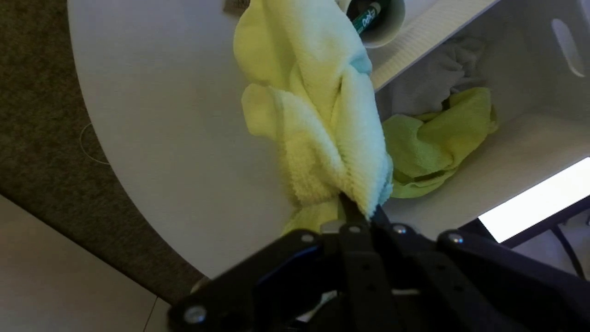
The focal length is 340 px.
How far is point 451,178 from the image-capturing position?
62.9 centimetres

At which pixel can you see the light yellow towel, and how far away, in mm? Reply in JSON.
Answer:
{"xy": [318, 92], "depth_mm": 144}

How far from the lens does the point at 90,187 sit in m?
1.560

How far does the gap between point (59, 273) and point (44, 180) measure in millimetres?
424

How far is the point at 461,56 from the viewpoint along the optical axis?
557 millimetres

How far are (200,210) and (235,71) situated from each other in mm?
328

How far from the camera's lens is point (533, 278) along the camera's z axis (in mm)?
99

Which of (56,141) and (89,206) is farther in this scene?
(89,206)

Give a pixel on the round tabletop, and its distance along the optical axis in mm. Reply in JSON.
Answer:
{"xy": [193, 115], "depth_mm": 632}

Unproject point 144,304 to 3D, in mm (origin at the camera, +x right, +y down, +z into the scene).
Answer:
(-790, 707, 1760)

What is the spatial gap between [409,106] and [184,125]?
415 millimetres

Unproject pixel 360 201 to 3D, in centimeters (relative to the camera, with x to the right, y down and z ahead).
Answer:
(2.8, 1.5, 14.8)

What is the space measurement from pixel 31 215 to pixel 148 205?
4.147 feet

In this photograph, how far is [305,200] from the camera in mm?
155

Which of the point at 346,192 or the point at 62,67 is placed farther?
the point at 62,67

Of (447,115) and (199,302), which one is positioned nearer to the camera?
(199,302)

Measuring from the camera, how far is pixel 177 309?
0.087 m

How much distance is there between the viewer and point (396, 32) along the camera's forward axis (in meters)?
0.463

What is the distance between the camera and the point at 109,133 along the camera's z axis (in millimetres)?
651
